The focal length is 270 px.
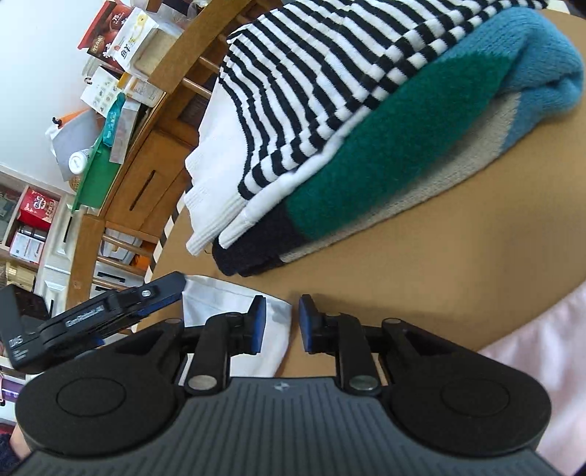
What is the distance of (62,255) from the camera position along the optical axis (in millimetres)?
940

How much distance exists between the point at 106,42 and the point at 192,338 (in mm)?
870

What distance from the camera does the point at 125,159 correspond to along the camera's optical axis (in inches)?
25.92

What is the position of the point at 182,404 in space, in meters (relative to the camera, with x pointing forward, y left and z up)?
(0.048, 0.022, -0.037)

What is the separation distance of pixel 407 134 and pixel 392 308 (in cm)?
8.6

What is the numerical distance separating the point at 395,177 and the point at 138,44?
0.658m

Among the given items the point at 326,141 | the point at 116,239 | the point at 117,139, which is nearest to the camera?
the point at 326,141

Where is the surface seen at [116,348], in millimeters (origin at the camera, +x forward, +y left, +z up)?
(64, 49, -33)

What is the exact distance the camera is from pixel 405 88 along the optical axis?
9.9cm

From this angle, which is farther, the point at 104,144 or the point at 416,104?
the point at 104,144

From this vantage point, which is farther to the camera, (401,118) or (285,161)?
(285,161)

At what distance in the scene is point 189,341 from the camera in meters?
0.082

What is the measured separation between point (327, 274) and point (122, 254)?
109.5 centimetres

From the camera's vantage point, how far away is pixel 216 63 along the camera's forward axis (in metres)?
0.502

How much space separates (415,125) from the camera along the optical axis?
0.338 ft

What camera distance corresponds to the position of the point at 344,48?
12.5 centimetres

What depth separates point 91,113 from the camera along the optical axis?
0.660m
